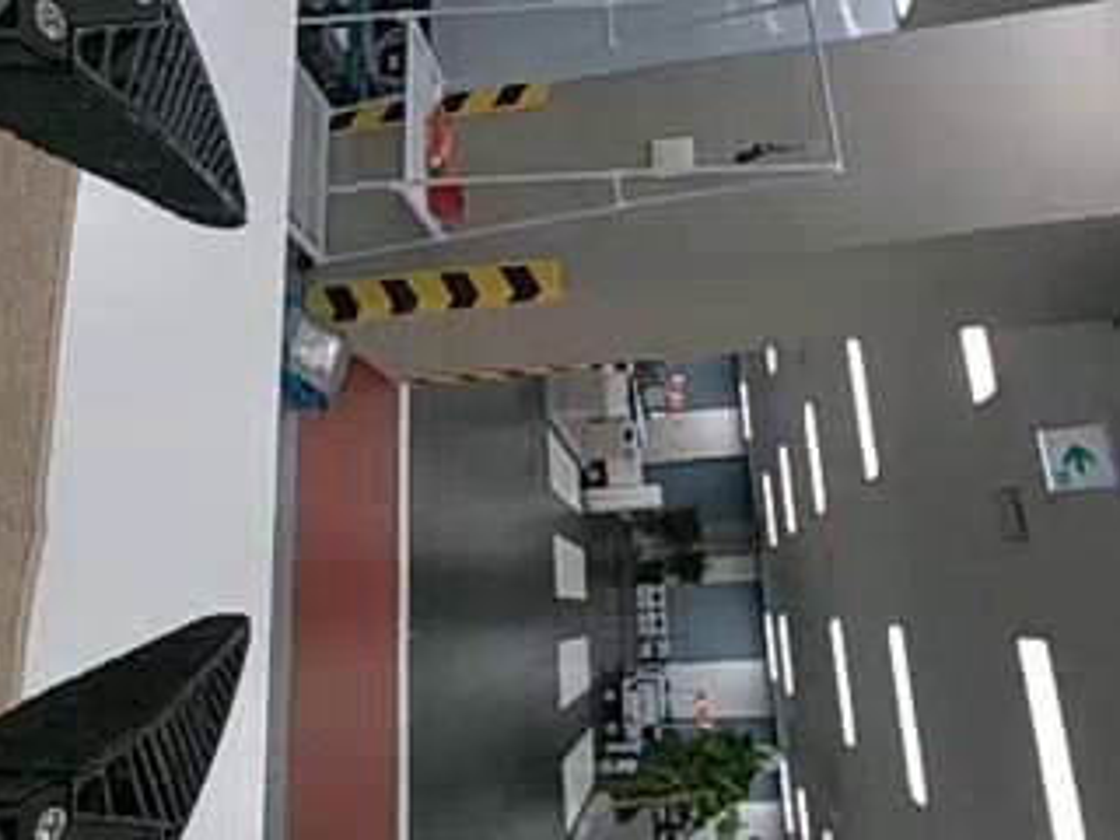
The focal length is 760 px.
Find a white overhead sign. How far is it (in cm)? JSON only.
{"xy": [1076, 449], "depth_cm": 271.7}
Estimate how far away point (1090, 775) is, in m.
3.148
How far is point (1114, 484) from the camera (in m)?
2.667
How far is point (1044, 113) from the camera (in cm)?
206.6
